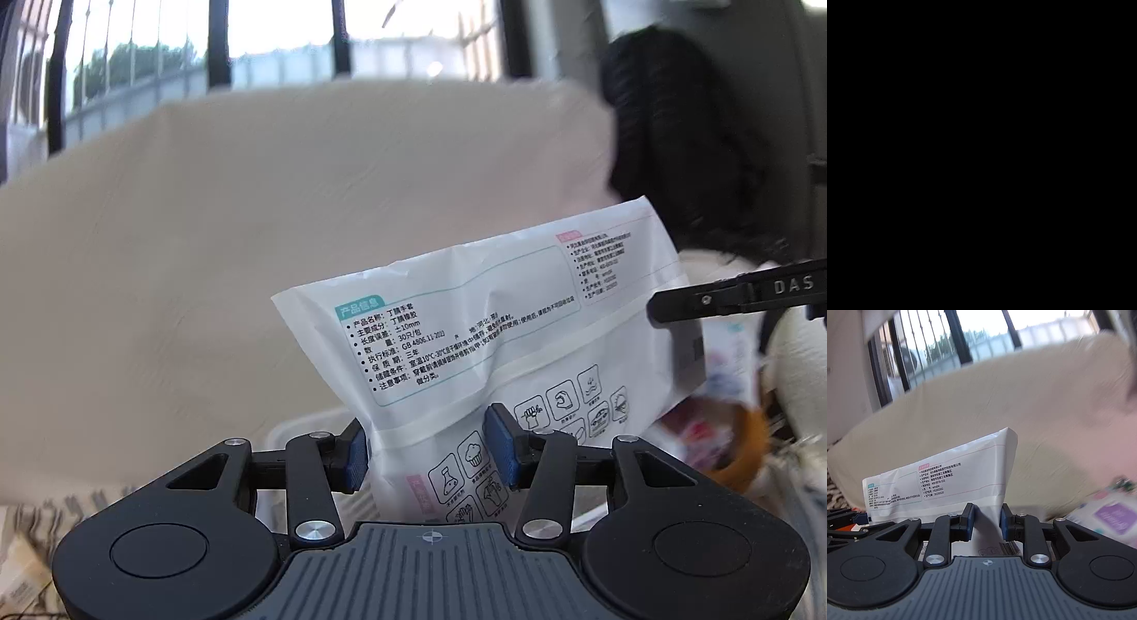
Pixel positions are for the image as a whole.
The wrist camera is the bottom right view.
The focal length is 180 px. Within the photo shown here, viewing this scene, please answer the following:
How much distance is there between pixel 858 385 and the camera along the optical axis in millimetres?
1165

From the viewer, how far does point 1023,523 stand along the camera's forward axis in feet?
0.31

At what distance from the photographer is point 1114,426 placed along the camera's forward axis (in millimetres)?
285

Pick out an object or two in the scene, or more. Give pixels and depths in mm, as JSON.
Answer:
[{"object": "purple label", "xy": [1118, 517], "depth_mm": 248}]

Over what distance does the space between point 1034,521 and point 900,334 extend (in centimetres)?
181.0

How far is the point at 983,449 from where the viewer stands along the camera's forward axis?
134 millimetres

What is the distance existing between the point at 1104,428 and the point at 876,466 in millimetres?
690

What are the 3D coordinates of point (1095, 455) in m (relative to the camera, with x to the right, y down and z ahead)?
(0.235, -0.020, 0.311)

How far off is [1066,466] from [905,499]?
309mm

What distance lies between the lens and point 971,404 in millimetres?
396

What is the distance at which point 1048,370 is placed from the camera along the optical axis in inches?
12.37

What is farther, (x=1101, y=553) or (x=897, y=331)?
(x=897, y=331)

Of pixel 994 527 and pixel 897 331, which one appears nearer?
pixel 994 527

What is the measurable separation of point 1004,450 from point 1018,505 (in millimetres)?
291

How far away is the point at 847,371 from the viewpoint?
105.6 cm

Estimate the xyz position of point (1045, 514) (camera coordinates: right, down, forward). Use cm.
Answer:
(14.3, 11.2, 37.0)

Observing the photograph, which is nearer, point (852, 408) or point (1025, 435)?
point (1025, 435)

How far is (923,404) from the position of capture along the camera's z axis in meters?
0.45
